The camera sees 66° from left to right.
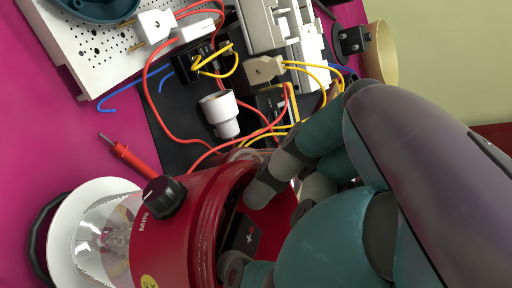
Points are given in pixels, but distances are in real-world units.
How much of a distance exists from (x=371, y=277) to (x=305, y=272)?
0.72 inches

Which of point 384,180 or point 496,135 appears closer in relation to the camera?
point 384,180

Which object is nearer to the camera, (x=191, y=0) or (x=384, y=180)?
(x=384, y=180)

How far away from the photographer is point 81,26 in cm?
28.8

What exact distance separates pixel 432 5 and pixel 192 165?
110.2 centimetres

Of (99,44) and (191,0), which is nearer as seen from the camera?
(99,44)

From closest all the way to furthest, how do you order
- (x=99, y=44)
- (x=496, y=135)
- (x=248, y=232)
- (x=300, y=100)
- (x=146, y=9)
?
(x=248, y=232), (x=99, y=44), (x=146, y=9), (x=300, y=100), (x=496, y=135)

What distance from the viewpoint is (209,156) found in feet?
1.367

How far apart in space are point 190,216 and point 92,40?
0.604 feet

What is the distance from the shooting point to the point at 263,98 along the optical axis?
45.3 centimetres

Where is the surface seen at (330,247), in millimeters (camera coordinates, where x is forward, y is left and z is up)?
(99, -19, -26)

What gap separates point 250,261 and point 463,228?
0.320ft

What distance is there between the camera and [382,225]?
3.66 inches

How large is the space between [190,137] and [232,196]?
193mm

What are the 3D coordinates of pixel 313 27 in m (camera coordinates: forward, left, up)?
(0.451, -0.066, 0.133)

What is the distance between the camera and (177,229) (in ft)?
0.595

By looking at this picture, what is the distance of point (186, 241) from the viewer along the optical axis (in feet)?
0.570

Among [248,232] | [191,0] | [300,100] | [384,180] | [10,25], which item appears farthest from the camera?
[300,100]

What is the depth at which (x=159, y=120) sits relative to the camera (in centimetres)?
36.0

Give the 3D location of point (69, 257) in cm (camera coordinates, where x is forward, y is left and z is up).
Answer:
(24.9, 11.7, -7.2)

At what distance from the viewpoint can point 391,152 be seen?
0.102 metres

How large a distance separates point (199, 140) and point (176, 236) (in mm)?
225

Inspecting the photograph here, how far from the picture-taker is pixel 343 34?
2.305 ft
